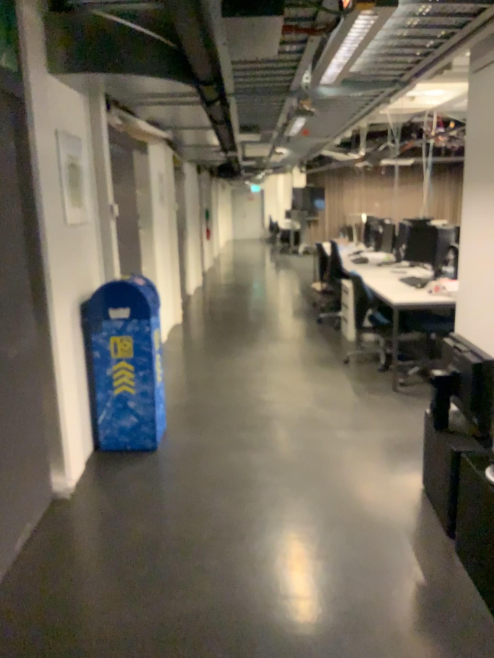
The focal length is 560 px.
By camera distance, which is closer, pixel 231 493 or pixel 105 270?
pixel 231 493

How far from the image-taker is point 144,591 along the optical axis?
2221 millimetres

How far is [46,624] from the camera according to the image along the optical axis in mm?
2059

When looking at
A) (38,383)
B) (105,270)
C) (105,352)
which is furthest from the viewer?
(105,270)

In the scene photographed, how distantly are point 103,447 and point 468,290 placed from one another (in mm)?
2494

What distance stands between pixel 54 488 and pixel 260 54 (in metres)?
2.33

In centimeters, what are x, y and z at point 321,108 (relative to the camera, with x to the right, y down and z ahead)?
(48, -137, 356)

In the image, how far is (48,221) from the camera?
2783mm

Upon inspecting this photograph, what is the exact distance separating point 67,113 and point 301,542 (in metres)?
2.56

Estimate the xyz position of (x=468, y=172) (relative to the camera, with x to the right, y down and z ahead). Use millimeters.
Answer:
(1211, -815, 3029)

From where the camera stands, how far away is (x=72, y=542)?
255 cm

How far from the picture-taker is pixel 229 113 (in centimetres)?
384

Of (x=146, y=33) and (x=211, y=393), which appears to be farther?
(x=211, y=393)

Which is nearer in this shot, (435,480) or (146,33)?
(435,480)

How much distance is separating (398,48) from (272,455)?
228 cm

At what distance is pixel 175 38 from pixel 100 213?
4.08 feet

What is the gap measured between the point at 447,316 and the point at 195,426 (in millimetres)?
2168

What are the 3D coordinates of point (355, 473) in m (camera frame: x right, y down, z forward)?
(0.61, 0.85, 3.13)

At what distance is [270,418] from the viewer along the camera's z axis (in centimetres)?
395

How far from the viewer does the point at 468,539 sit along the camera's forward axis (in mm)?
2336

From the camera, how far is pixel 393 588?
219 centimetres

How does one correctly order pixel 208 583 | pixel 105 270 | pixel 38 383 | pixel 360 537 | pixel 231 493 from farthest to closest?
1. pixel 105 270
2. pixel 231 493
3. pixel 38 383
4. pixel 360 537
5. pixel 208 583

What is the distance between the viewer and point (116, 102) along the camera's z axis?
12.2 ft
